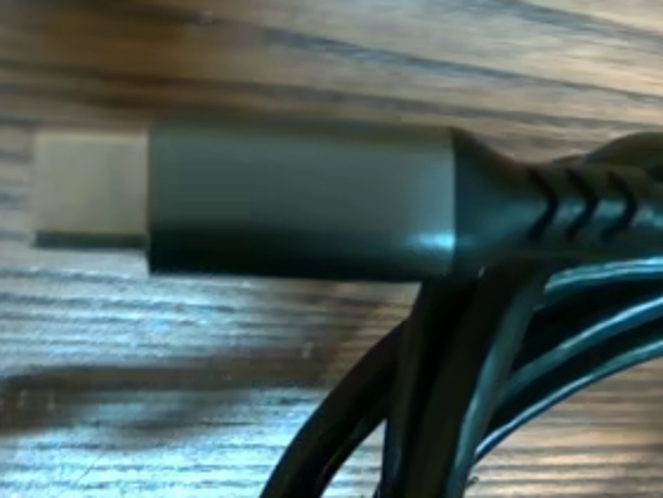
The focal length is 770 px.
So how far away from us is the spot at pixel (x=50, y=1) in this picture, in m?
0.106
So how far away from us is the spot at pixel (x=64, y=482) in this picture, in m?
0.136
So how far away from us is the spot at pixel (x=414, y=17) in this picture, in m?
0.112
